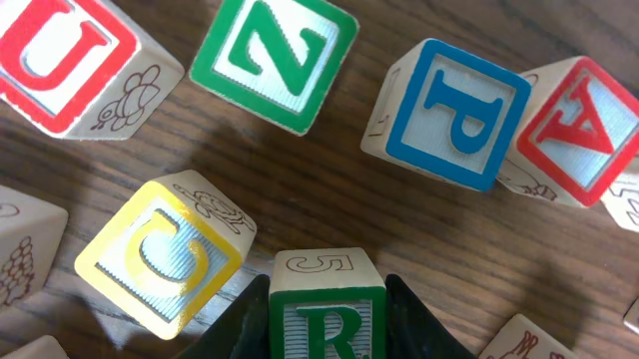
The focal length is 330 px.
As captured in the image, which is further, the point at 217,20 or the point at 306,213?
the point at 306,213

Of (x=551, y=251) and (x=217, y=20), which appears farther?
(x=551, y=251)

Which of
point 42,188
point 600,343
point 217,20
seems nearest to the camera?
point 217,20

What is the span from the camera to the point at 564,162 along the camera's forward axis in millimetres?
82

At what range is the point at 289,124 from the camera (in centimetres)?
7.5

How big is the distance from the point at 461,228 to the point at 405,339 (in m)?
0.061

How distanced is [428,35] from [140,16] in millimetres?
91

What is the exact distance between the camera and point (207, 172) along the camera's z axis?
0.105 metres

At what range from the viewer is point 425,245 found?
11.3cm

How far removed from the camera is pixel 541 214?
0.379 feet

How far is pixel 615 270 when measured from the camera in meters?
0.120

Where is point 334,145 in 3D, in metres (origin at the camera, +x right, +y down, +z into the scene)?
(0.004, -0.012, 0.107)

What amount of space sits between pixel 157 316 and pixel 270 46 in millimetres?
69

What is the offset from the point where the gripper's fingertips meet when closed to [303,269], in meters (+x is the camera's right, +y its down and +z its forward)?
(-0.004, -0.009, -0.007)

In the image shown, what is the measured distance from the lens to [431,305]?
0.116 m

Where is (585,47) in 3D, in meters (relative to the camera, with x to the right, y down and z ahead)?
(0.090, -0.045, 0.110)

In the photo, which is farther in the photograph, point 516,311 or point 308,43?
point 516,311

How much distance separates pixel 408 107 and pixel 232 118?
0.184 feet

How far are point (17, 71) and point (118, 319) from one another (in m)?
0.080

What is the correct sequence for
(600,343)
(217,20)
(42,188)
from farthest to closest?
1. (600,343)
2. (42,188)
3. (217,20)

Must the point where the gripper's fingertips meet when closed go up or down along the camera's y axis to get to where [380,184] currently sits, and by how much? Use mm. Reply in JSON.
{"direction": "up", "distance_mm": 32}

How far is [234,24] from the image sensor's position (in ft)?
0.236

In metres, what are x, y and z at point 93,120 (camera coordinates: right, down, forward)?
(-0.054, -0.014, 0.076)

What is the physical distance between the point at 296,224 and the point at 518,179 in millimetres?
71

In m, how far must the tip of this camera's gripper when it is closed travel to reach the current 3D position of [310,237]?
0.021

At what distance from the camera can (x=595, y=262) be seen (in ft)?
0.392

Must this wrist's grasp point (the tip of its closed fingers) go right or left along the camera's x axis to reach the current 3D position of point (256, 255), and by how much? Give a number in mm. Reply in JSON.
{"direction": "left", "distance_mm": 21}
